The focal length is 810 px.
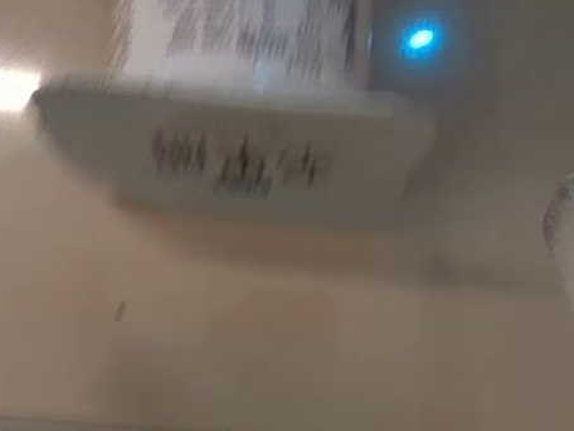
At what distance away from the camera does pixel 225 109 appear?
0.418ft

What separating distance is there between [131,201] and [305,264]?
0.128 ft

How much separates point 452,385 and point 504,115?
0.186ft

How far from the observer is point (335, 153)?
142 millimetres

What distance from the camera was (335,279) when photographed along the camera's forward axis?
173mm

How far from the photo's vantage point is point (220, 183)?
0.508 feet

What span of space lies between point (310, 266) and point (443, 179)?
3.3 cm

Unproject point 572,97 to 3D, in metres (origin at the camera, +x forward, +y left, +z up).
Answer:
(0.179, -0.058, 0.024)

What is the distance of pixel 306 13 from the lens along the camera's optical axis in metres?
0.136

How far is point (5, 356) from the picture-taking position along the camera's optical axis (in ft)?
0.557

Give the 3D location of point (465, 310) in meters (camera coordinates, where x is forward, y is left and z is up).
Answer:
(0.172, -0.036, -0.020)

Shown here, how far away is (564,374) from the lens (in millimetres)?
171

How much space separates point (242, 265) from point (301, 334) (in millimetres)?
19

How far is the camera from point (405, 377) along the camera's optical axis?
170mm

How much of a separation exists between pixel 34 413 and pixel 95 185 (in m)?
0.051

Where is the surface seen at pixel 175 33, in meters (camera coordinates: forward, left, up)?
(0.132, 0.018, 0.029)

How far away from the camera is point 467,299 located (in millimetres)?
173
